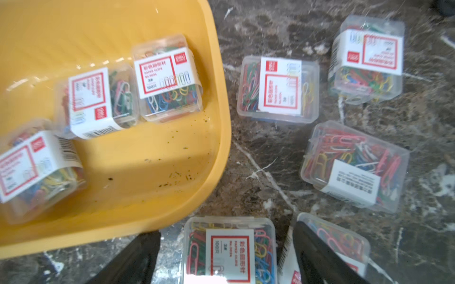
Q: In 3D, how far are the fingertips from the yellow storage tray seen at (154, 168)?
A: 4 inches.
